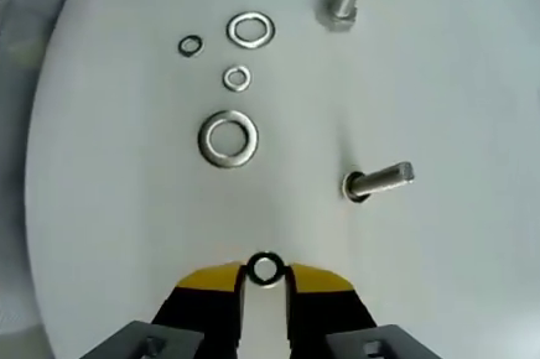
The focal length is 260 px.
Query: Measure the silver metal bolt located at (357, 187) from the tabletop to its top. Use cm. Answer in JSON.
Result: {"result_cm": 6.3}
